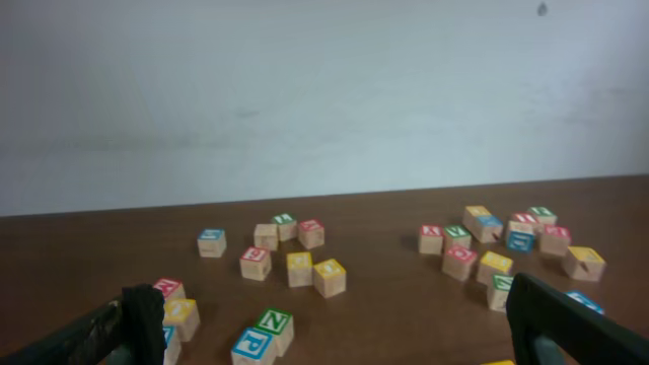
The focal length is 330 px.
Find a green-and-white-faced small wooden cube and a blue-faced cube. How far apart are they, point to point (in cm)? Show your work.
Green-and-white-faced small wooden cube: at (274, 323), depth ≈ 33.0 cm
Blue-faced cube: at (256, 349), depth ≈ 30.3 cm
Gap in the image plane ≈ 1.8 cm
Depth gap = 33.0 − 30.3 = 2.7 cm
Straight-line distance = √(gap in the image plane² + depth gap²) = √(1.8² + 2.7²) = 3.2 cm
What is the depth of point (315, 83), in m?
0.588
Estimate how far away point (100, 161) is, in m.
0.597
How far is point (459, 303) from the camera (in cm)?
39.2
